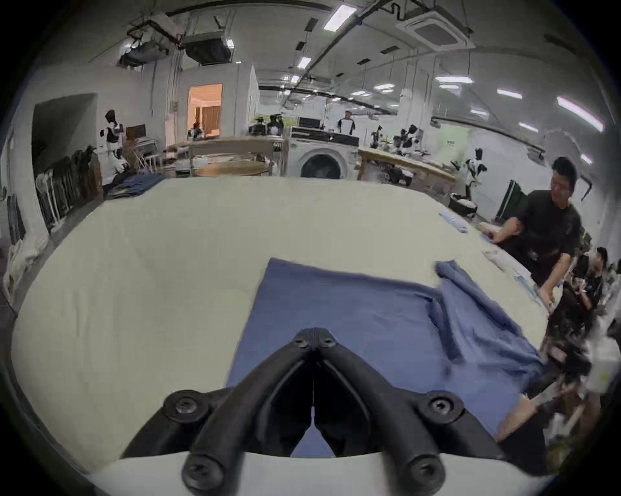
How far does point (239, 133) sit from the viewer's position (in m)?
4.837

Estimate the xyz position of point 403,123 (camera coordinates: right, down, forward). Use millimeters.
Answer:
(3238, -4385, 4952)

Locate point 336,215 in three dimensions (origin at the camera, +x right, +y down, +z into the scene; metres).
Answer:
(0.082, -0.107, 0.583)

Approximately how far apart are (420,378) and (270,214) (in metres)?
0.516

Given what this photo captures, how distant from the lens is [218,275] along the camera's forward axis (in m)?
0.304

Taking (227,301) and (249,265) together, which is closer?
(227,301)

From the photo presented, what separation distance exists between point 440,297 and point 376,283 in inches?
5.83

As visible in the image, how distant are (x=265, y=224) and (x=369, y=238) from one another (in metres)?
0.282

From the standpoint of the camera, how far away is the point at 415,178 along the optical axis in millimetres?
4063

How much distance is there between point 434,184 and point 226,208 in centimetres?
519.8

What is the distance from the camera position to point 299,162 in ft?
4.450

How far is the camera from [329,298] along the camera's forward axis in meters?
0.289

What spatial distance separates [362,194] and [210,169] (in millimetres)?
1457

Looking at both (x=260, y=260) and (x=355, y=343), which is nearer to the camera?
(x=355, y=343)

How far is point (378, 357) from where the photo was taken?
0.210 meters

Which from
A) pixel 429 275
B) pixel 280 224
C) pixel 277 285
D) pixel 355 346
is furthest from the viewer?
pixel 280 224

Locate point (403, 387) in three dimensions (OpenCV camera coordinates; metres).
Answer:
(0.119, 0.179, 0.173)

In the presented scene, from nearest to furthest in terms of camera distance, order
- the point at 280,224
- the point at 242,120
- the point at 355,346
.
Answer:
the point at 355,346 < the point at 280,224 < the point at 242,120

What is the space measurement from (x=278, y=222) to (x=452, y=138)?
5.676 metres

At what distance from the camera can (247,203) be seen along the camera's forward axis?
1.876 feet

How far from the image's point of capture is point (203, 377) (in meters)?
0.164

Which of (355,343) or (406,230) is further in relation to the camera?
(406,230)

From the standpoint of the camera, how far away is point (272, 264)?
33.6 cm
